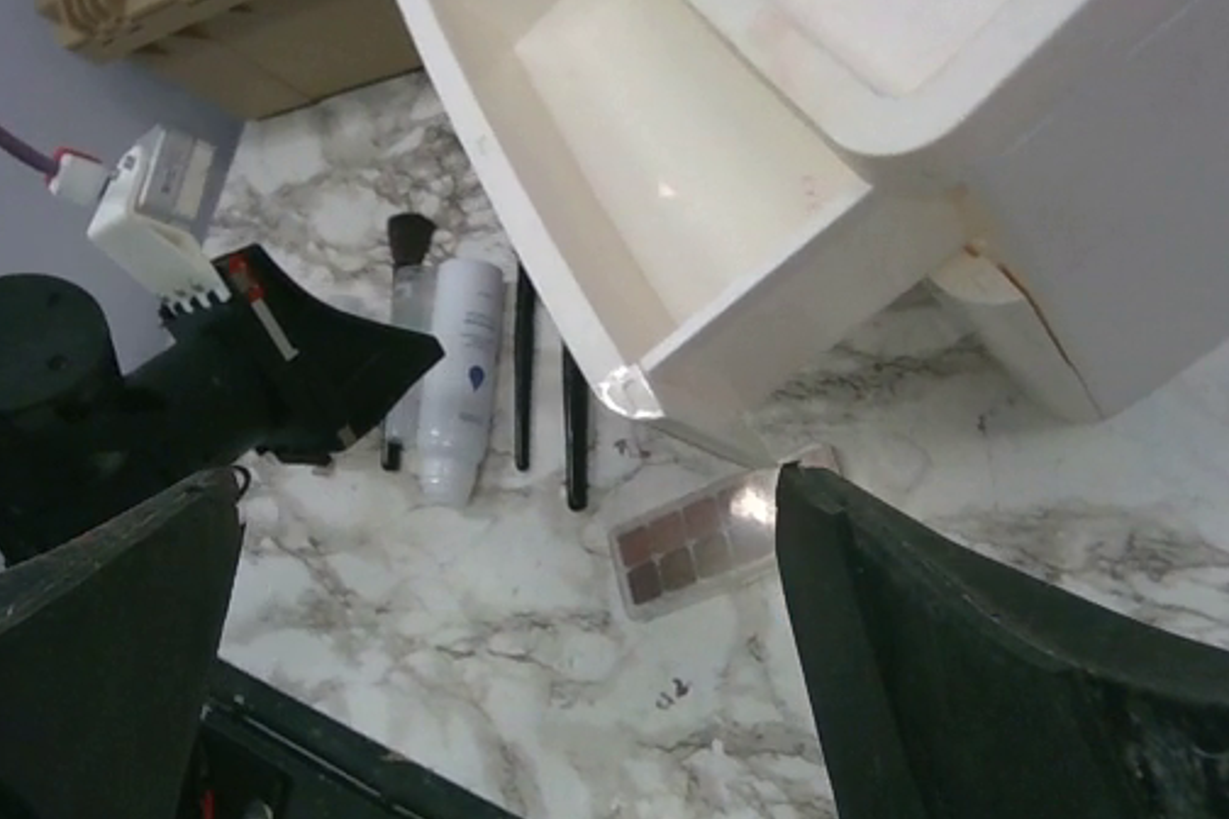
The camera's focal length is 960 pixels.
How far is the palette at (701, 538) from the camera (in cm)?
49.5
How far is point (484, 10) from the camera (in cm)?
43.8
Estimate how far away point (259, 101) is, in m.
0.86
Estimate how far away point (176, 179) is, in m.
0.38
